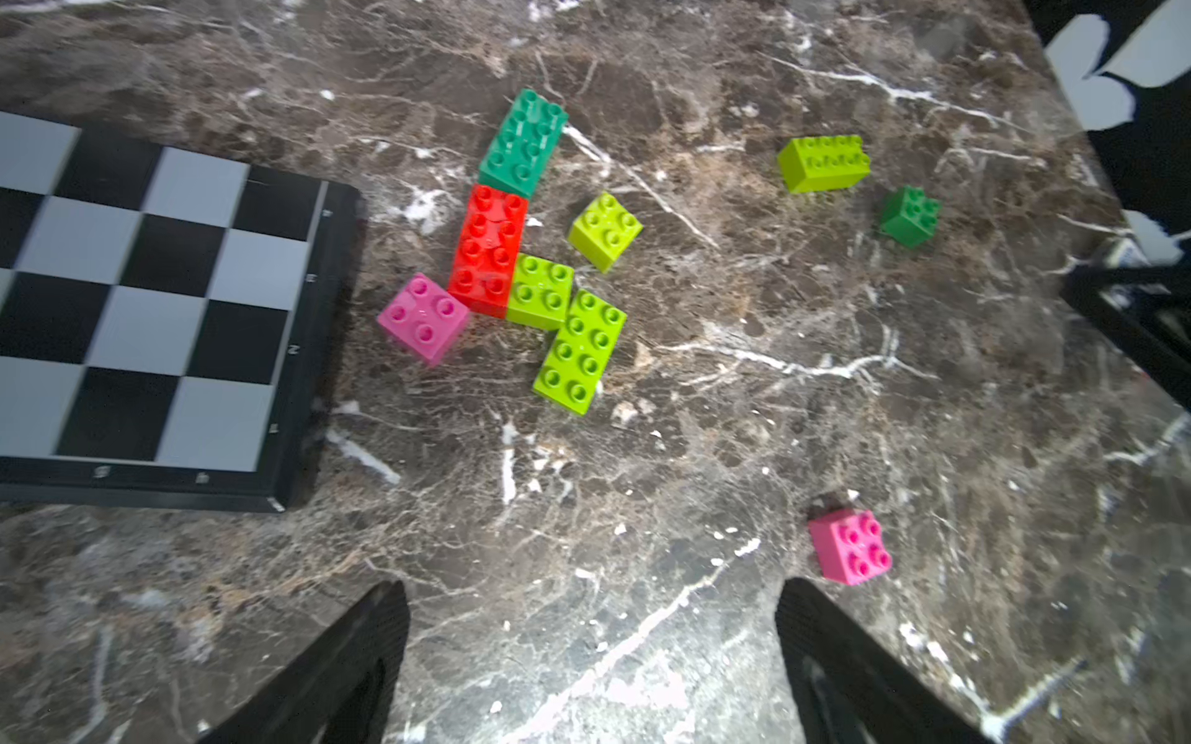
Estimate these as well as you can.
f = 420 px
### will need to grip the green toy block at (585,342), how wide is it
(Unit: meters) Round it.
0.03 m.

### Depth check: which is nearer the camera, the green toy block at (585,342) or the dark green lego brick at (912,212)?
The green toy block.

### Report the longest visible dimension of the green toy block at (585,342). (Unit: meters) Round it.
0.06 m.

